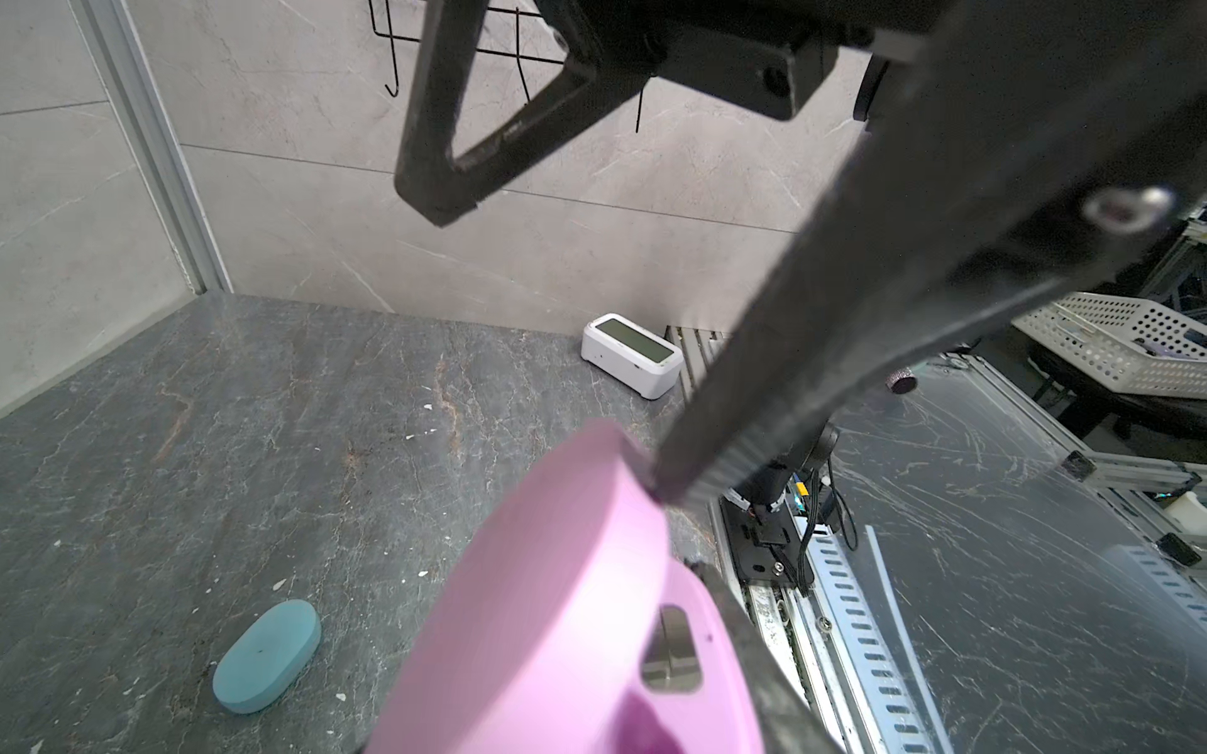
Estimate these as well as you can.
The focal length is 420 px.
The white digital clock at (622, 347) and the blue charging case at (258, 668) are 43.8 cm apart.
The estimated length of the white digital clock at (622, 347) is 14.3 cm.
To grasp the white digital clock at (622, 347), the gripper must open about 7.9 cm.
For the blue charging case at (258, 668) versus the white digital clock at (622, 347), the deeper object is the white digital clock.
